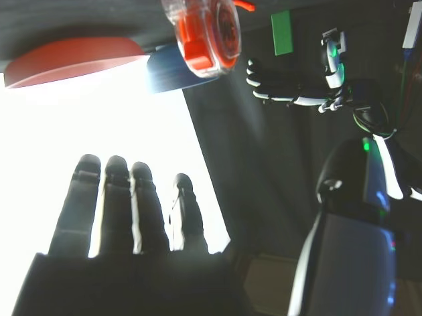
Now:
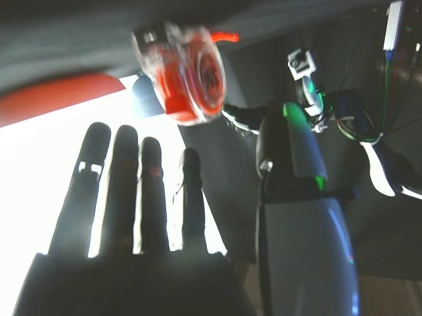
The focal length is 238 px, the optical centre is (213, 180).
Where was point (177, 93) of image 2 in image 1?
[196, 37]
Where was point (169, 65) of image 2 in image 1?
[190, 8]
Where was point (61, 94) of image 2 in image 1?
[85, 46]
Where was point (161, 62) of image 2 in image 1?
[184, 5]
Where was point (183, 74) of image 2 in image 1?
[203, 19]
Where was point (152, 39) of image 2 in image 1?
out of view
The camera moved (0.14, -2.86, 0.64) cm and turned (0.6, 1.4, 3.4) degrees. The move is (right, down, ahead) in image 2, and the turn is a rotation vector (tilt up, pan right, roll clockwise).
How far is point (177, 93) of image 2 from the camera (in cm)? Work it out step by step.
Same point in image 1: (196, 37)
Lens distortion: too large to triangulate
Depth ≈ 10.7 cm
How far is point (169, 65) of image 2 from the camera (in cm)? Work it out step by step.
Same point in image 1: (190, 8)
Lens distortion: too large to triangulate
Depth ≈ 9.9 cm
